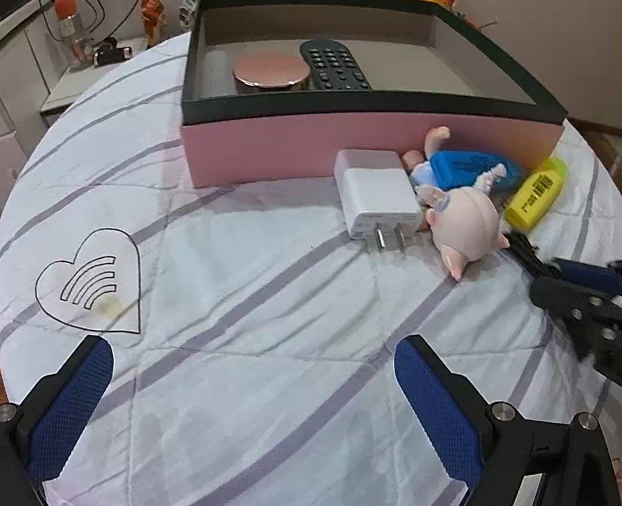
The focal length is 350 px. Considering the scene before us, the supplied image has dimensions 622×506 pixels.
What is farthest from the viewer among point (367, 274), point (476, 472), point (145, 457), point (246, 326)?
point (367, 274)

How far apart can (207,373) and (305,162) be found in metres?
0.13

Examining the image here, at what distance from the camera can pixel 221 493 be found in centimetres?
10.8

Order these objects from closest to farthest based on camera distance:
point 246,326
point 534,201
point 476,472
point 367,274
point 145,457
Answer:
point 476,472
point 145,457
point 246,326
point 367,274
point 534,201

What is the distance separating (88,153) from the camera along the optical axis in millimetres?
204

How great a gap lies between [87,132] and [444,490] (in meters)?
0.32

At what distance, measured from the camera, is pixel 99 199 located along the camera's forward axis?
0.596ft

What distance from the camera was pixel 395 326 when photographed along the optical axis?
0.520 ft

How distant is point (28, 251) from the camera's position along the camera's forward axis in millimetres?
155

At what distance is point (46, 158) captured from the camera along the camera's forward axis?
0.20m

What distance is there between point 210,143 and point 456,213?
0.441 ft

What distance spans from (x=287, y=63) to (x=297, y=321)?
0.15 meters

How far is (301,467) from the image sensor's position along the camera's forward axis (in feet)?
0.39

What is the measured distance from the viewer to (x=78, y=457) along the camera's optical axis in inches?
4.12

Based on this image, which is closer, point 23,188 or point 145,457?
point 145,457

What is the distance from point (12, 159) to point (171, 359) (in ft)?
3.00

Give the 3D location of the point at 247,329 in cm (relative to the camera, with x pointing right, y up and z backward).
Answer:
(-2.7, -3.4, -15.0)

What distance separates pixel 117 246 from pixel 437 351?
0.17 metres

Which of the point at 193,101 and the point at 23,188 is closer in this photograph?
the point at 193,101

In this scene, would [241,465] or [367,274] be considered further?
[367,274]

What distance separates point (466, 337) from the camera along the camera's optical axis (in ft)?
0.52

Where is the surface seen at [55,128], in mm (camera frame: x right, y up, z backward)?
(-215, 108, -226)

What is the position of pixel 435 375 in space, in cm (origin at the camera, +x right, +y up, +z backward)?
(3.6, -3.4, -9.1)
